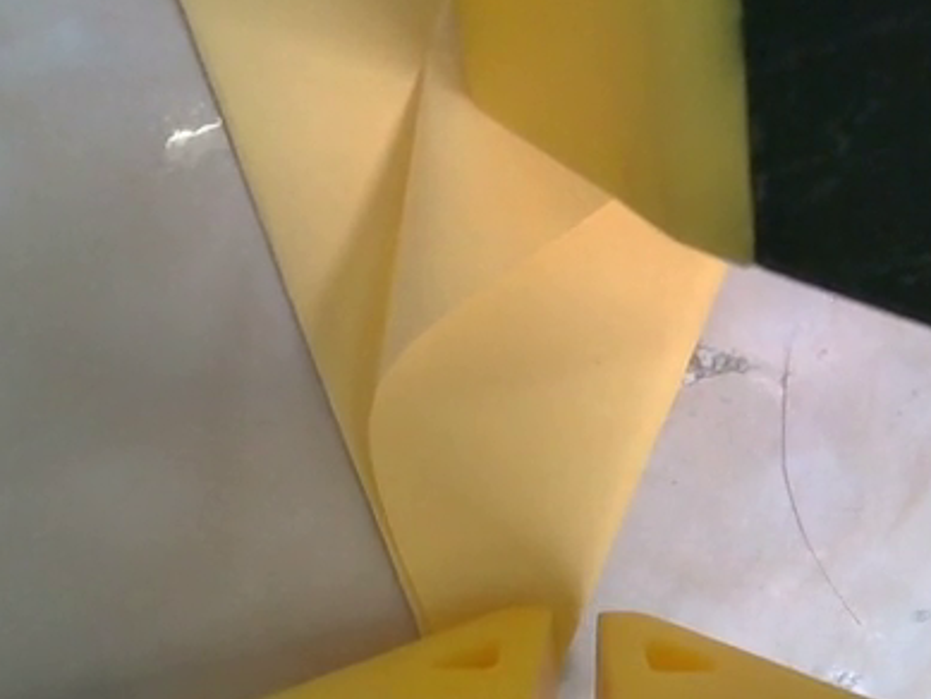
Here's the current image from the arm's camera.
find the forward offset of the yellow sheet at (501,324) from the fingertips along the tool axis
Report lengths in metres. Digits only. 0.008
